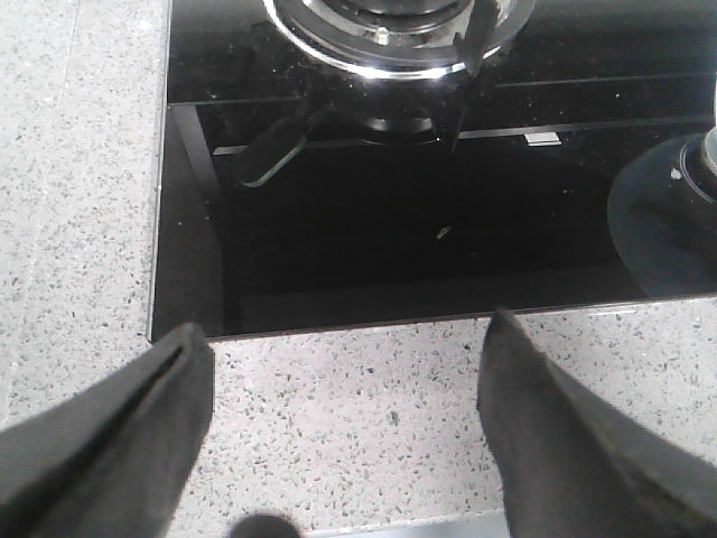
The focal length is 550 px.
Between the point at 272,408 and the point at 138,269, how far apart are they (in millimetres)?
97

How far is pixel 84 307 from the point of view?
0.263 metres

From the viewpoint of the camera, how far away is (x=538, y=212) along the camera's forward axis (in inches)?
11.67

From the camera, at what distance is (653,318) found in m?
0.274

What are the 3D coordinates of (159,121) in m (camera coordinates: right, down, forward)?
(-0.115, -0.070, 0.317)

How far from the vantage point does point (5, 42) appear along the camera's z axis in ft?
1.123

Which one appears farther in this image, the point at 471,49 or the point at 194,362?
the point at 471,49

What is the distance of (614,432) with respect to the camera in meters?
0.077

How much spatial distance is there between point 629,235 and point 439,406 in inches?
5.44

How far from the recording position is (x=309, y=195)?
0.968 ft

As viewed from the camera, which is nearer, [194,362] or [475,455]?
[194,362]

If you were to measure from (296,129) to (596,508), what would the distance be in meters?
0.270

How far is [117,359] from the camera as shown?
0.827 feet

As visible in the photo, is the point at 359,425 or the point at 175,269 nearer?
the point at 359,425

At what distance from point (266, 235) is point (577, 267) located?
16.0 cm

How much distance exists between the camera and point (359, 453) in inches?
9.38

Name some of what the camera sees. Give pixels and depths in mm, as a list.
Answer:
- table (370, 415): 246 mm

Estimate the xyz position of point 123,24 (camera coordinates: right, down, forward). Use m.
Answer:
(-0.150, -0.140, 0.353)
